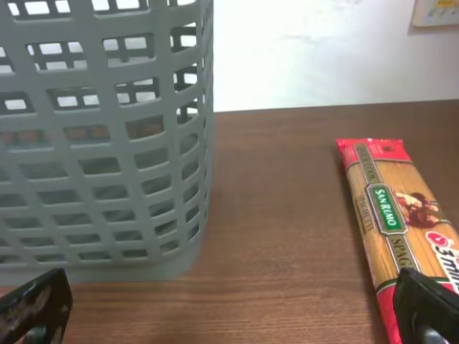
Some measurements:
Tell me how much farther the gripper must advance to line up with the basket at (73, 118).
Estimated 0.096 m.

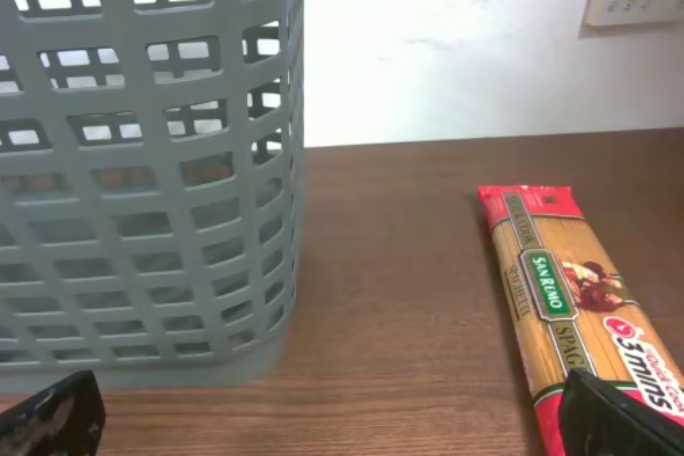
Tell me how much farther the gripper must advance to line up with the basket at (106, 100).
Estimated 0.092 m.

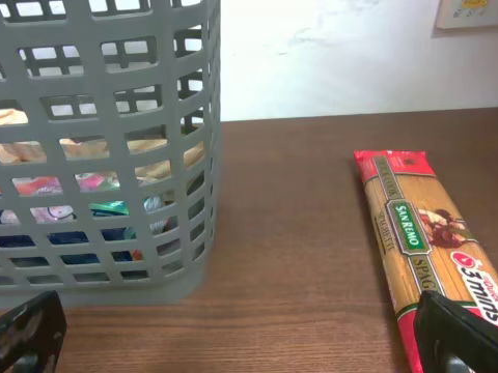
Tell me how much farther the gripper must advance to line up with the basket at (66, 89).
Estimated 0.092 m.

